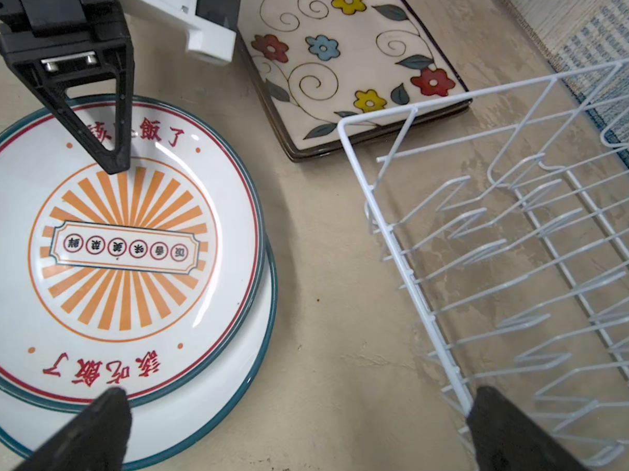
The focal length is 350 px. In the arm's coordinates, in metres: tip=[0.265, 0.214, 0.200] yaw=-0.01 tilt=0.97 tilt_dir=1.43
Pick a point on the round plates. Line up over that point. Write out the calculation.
Round plates: pixel (109, 250)
Going straight down, the gripper lands at: (251, 416)
Gap right in the picture ≈ -0.119 m
Gap up in the picture ≈ 0.104 m
Picture right, in the arm's axes = (cos(yaw), sin(yaw)) = (cos(-0.01), sin(-0.01)) = (1.000, -0.010)
Picture up, in the arm's axes = (-sin(yaw), cos(yaw)) = (0.010, 1.000)
Move = gap right × picture right + gap up × picture up = -0.119 × (1.000, -0.010) + 0.104 × (0.010, 1.000) = (-0.118, 0.105) m
Goal = tip + move = (0.265, 0.214) + (-0.118, 0.105) = (0.147, 0.319) m
Length of the move = √((-0.118)² + 0.105²) = 0.158 m
Lined up before the move (within 0.02 m)? 0.158 ≥ 0.02, so no
